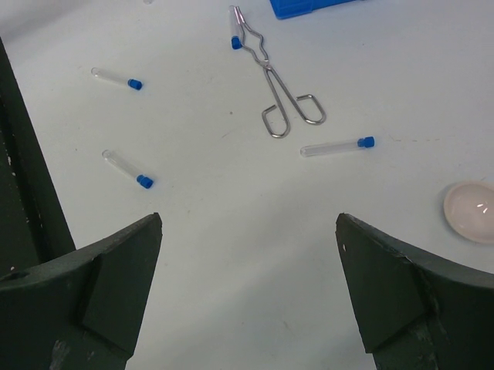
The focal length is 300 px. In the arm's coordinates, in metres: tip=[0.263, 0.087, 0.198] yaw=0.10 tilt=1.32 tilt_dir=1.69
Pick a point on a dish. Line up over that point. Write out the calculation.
Dish: at (471, 212)
Where the gripper would land: (261, 277)
Gap right in the picture ≈ 0.228 m
Gap up in the picture ≈ 0.063 m
Picture right, in the arm's axes = (cos(yaw), sin(yaw)) = (cos(0.10), sin(0.10)) = (0.995, 0.100)
Picture up, in the arm's axes = (-sin(yaw), cos(yaw)) = (-0.100, 0.995)
Move = gap right · picture right + gap up · picture up = 0.228 · (0.995, 0.100) + 0.063 · (-0.100, 0.995) = (0.221, 0.085) m
New position = tip + move = (0.263, 0.087) + (0.221, 0.085) = (0.484, 0.172) m
Length of the move = √(0.221² + 0.085²) = 0.237 m
Lined up already (within 0.02 m)? 0.237 ≥ 0.02, so no
